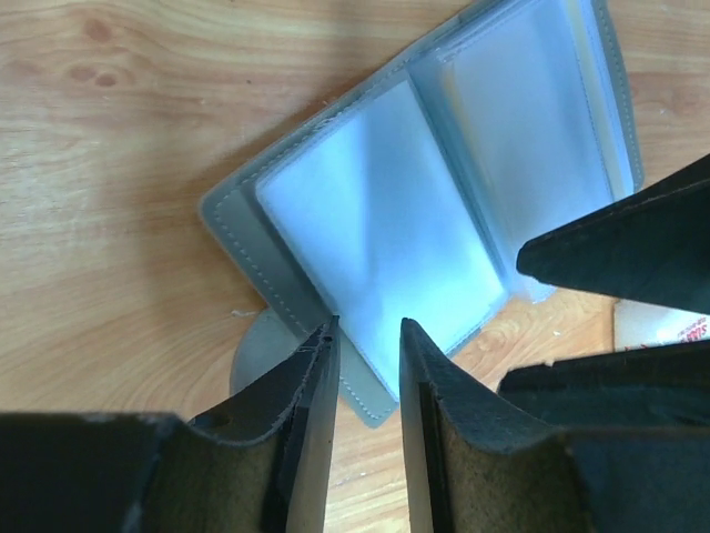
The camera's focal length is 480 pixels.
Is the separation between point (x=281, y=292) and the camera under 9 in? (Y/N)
Y
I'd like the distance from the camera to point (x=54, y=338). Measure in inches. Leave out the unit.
5
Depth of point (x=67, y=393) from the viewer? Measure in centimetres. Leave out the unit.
14
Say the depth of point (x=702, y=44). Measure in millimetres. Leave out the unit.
199
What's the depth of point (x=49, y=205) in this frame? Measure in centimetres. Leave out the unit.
13
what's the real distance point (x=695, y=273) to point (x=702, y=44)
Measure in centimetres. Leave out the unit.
13
